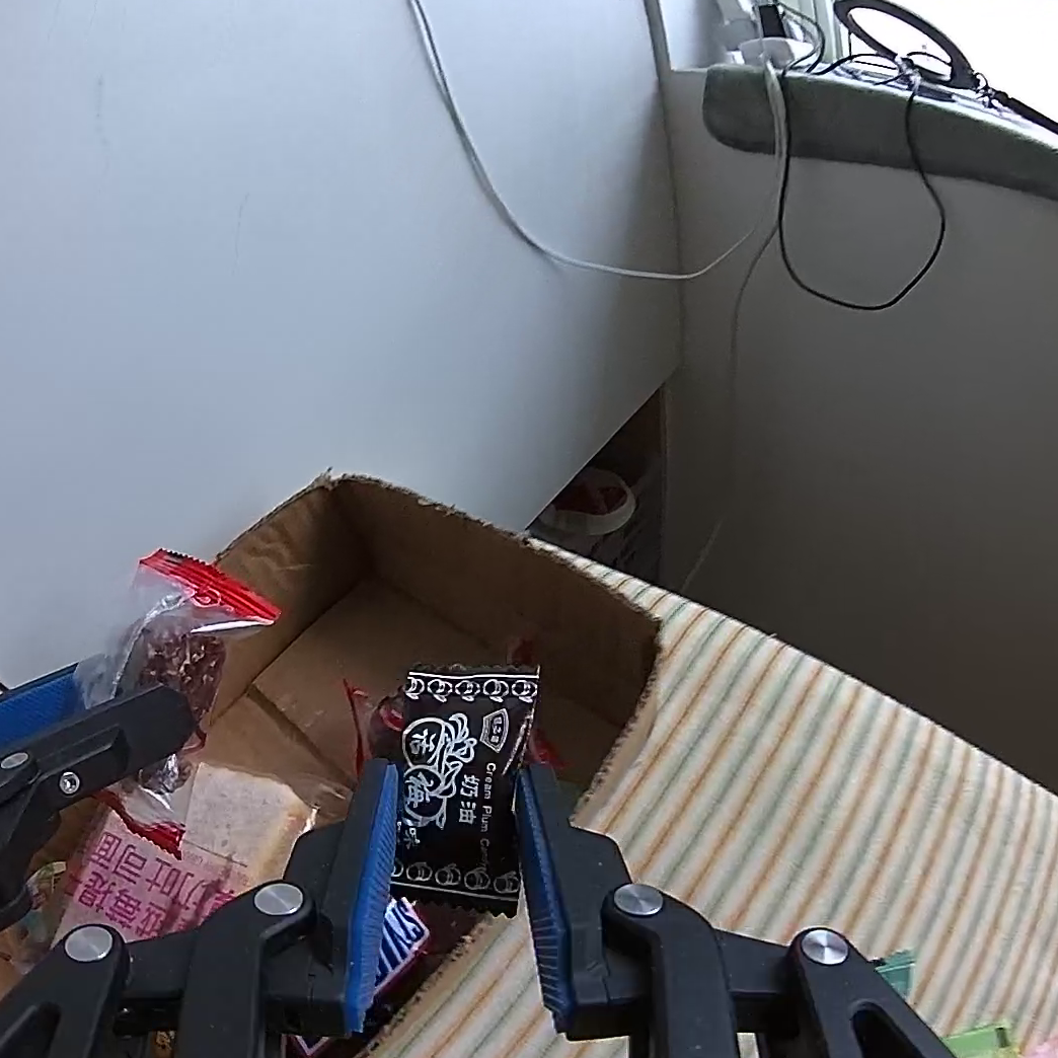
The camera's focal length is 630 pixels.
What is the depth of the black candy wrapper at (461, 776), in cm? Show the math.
True size ~ 4.7 cm
Edges: (450, 902), (472, 669)
Apparent size = sqrt((472 - 450)**2 + (902 - 669)**2) = 234 px
Depth = focal length * true size / apparent size = 630 * 4.7 / 234 = 12.7 cm
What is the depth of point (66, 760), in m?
0.116
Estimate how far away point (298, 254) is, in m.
0.244
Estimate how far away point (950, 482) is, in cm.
42.5
